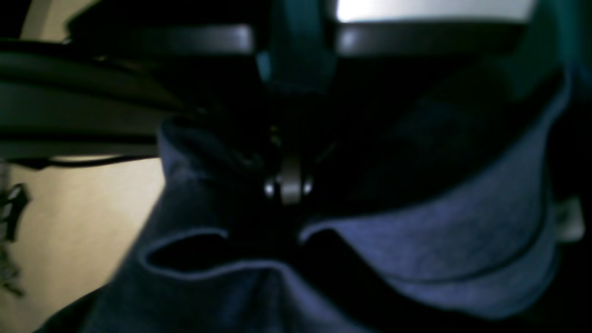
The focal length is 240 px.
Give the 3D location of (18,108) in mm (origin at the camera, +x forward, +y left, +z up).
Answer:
(130, 149, 31)

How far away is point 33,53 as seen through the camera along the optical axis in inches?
5.09

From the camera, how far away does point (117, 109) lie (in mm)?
182

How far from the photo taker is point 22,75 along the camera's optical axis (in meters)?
0.13

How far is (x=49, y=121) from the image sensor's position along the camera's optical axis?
14.9 cm

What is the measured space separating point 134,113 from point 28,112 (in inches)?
2.48

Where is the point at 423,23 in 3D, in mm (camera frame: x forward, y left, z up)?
(45, -23, 26)

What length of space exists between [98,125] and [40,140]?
0.03 m

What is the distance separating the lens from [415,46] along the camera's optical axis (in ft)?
0.15

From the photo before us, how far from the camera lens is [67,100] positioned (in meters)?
0.15

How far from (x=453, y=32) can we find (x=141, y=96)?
0.702ft

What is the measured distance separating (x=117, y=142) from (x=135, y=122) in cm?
2.0

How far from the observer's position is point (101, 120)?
0.18m

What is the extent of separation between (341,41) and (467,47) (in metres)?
0.02

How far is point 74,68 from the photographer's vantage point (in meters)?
0.15

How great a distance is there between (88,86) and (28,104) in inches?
1.35

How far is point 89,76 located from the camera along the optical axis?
6.26 inches

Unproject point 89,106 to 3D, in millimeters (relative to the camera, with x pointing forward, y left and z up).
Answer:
(165, 135, 39)
